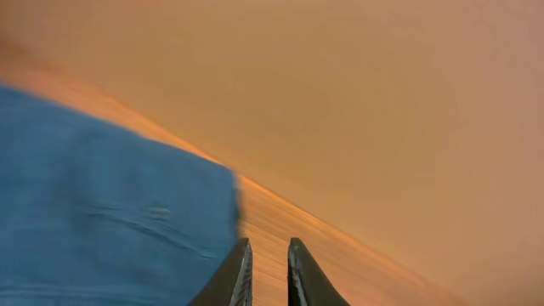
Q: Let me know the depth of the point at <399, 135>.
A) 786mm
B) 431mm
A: B) 431mm
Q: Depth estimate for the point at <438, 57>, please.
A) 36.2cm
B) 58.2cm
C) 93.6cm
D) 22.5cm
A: A) 36.2cm
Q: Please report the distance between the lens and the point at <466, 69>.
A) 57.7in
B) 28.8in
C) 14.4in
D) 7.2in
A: C) 14.4in
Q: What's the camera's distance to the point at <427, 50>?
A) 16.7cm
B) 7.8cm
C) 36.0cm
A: C) 36.0cm
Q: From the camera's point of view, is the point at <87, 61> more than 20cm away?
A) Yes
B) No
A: A) Yes
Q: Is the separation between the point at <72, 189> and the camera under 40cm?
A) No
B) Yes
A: B) Yes
